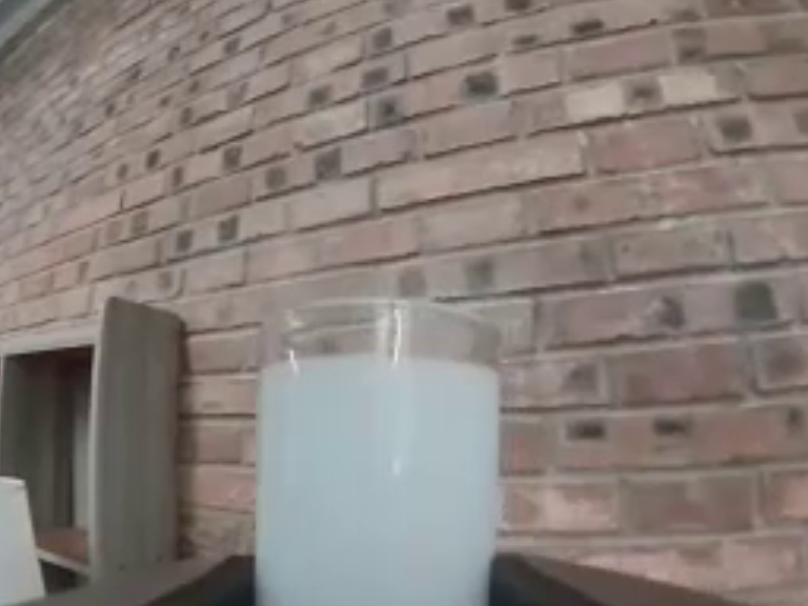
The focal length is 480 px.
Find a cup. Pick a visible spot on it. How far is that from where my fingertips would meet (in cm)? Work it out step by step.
Where the fingertips would meet: pixel (338, 552), depth ≈ 10.7 cm
Cup: pixel (377, 512), depth ≈ 8.3 cm
Forward = object depth - fingertip depth = 8.3 - 10.7 = -2.4 cm
Right of the fingertips ≈ 0.9 cm
Down from the fingertips ≈ -1.9 cm
Total distance = √(forward² + right² + down²) = √((-2.4)² + 0.9² + (-1.9)²) = 3.2 cm
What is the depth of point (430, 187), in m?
0.538
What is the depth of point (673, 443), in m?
0.387
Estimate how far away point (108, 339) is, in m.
0.542
